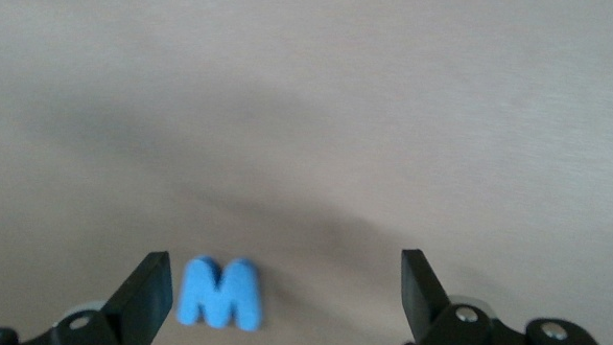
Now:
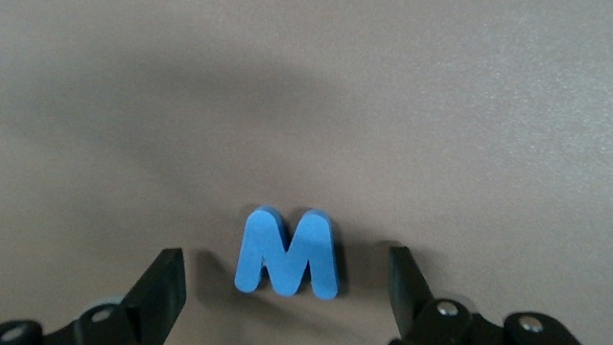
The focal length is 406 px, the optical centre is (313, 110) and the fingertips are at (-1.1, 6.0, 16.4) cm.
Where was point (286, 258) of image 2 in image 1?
[218, 298]
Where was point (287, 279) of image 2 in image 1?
[218, 315]
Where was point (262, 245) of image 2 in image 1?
[198, 287]
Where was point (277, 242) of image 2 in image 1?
[211, 285]
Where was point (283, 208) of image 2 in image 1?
[219, 256]
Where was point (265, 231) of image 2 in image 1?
[201, 276]
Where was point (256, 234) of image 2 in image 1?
[193, 278]
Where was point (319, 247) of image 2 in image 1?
[244, 290]
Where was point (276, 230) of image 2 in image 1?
[210, 276]
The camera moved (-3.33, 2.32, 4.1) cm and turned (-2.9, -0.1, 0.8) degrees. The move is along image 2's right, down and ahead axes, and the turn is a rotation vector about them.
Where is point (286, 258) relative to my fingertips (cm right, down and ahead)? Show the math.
In image 1: (218, 298)
Lens distortion: small
Without the rotation = (218, 298) rotated by (2.9, 0.1, -0.8) degrees = (223, 275)
Shift in x = 223 − 286 = -63 px
Pixels from centre = 223 − 313 = -90 px
Depth = (focal length × move right − pixels from centre × move ahead) / shift = (406 × (-3.33) − (-90) × 4.1) / (-63) = (-1351.98 − (-369)) / (-63) = -982.98 / (-63) = 15.6 cm
Right of the camera = (x − centre x) × depth / focal length = (286 − 313) × 15.6 / 406 = -1.0 cm
Down from the camera = (y − centre y) × depth / focal length = (258 − 110) × 15.6 / 406 = 5.7 cm
From the fingertips = (right, down, depth) − fingertips = (-1.0, 5.7, 15.6) − (-1.1, 6.0, 16.4) = (0.1, -0.3, -0.8) cm
Between the fingers? yes
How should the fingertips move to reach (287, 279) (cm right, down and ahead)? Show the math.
In image 1: (218, 315)
Lens distortion: small
Without the rotation = (218, 315) rotated by (2.9, 0.1, -0.8) degrees = (224, 291)
Shift in x = 224 − 287 = -63 px
Pixels from centre = 224 − 313 = -89 px
Depth = (focal length × move right − pixels from centre × move ahead) / shift = (406 × (-3.33) − (-89) × 4.1) / (-63) = (-1351.98 − (-364.9)) / (-63) = -987.08 / (-63) = 15.7 cm
Right of the camera = (x − centre x) × depth / focal length = (287 − 313) × 15.7 / 406 = -1.0 cm
Down from the camera = (y − centre y) × depth / focal length = (279 − 110) × 15.7 / 406 = 6.5 cm
From the fingertips = (right, down, depth) − fingertips = (-1.0, 6.5, 15.7) − (-1.1, 6.0, 16.4) = (0.1, 0.5, -0.7) cm
Between the fingers? yes
